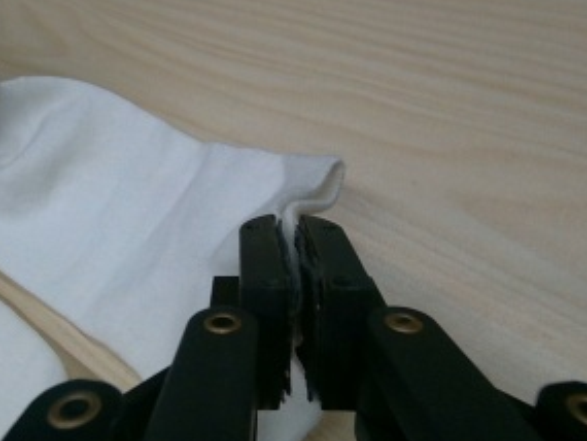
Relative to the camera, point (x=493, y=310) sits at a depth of 5.2 in.
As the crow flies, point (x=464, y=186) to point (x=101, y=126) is 5.5 in.
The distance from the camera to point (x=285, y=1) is 8.4 in.
